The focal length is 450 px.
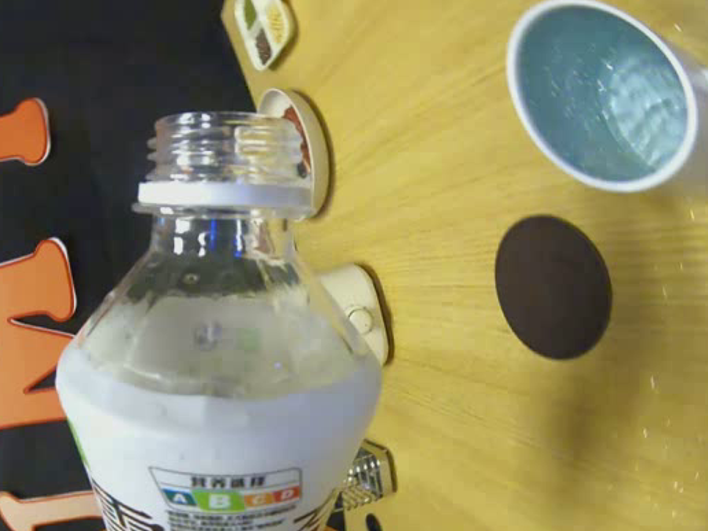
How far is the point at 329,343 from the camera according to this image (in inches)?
3.13

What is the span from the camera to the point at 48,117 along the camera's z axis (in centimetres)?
61.2

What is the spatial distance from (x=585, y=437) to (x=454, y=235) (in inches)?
8.47

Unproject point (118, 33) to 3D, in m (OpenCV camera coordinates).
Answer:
(-0.387, -0.535, 0.669)

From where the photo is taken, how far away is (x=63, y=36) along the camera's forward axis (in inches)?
24.79

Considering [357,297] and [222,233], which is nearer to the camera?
[222,233]

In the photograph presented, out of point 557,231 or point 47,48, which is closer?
point 557,231

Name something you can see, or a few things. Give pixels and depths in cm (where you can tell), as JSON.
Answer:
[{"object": "uncapped bottle", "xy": [217, 427], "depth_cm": 6.0}, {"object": "worktop", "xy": [641, 468]}]

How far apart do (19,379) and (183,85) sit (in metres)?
0.650

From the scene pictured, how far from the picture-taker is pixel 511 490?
34.4cm

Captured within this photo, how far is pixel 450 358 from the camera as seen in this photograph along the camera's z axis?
1.386ft

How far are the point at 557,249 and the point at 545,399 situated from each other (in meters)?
0.127

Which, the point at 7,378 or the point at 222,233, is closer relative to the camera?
the point at 222,233

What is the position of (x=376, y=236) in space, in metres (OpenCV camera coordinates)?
(0.026, -0.037, 0.508)

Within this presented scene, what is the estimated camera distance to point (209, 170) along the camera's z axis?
0.076 metres

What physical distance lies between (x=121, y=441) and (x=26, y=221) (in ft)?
2.366

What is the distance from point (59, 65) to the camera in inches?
24.59

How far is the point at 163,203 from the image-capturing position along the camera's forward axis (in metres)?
0.075
